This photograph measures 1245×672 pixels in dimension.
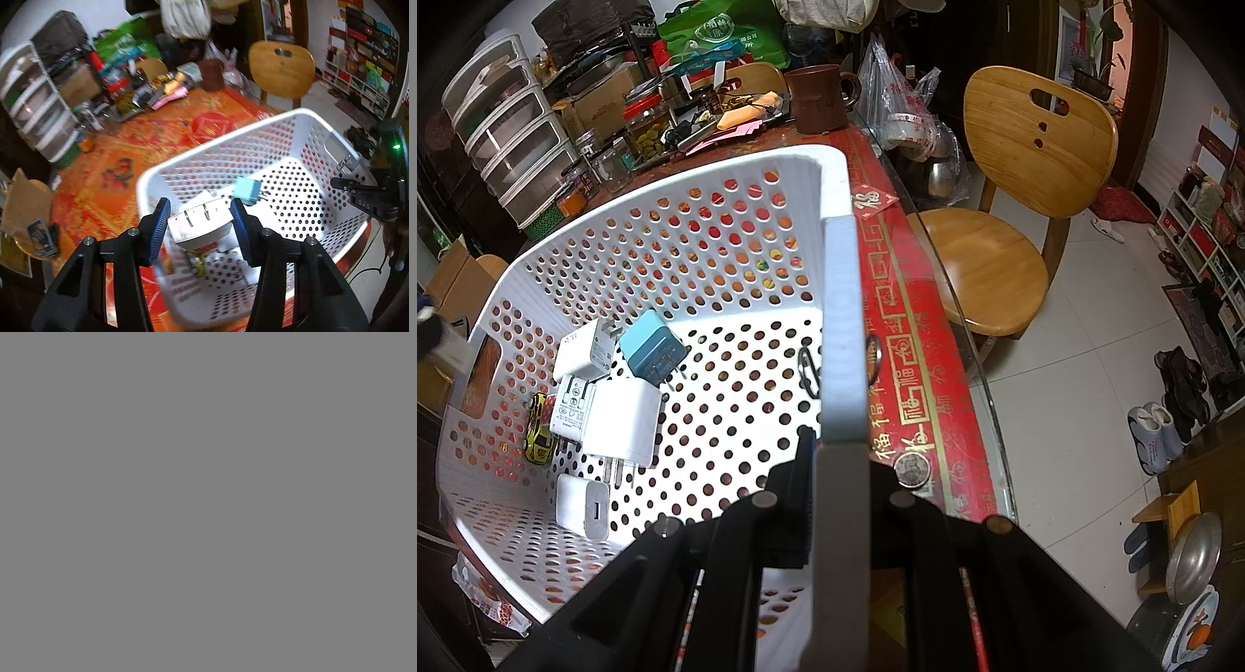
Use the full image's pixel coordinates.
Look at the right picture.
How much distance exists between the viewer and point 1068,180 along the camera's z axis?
487 millimetres

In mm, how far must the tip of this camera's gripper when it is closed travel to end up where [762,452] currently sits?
73

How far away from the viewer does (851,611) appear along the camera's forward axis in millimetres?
47

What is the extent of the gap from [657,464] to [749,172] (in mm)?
192

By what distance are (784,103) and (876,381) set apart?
0.60 m

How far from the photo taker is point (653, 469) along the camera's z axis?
185mm

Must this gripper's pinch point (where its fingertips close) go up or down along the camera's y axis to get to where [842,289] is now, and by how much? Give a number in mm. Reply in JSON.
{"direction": "up", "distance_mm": 54}

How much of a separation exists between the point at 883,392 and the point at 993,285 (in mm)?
622

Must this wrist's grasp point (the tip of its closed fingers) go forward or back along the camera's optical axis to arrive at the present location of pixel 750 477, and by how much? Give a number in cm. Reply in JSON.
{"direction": "forward", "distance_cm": 4.7}

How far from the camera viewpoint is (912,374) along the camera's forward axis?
8.06 inches

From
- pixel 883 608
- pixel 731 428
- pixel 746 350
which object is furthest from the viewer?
pixel 746 350

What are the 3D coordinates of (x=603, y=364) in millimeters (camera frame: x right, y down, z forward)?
(-192, 9, 222)

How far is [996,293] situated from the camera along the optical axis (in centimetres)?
66.2

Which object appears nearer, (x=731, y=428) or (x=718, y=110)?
(x=731, y=428)

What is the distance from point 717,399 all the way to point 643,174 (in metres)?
0.58

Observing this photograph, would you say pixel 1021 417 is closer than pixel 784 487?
No

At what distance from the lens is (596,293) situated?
0.707 feet

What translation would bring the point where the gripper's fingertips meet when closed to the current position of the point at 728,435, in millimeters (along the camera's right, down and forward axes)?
(-65, 15, 64)

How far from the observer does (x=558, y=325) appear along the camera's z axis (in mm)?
231

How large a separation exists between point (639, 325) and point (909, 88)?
0.80 metres

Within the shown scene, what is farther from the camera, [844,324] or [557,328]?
[557,328]

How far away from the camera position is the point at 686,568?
2.47 inches

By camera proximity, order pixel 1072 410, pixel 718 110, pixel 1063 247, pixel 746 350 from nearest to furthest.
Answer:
pixel 746 350, pixel 718 110, pixel 1063 247, pixel 1072 410

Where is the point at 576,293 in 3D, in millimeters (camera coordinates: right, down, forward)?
(-222, -55, 212)

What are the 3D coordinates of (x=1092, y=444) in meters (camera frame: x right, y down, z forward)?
(0.896, 0.301, 0.773)

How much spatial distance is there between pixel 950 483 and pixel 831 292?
0.14 m

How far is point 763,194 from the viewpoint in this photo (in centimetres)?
15.6
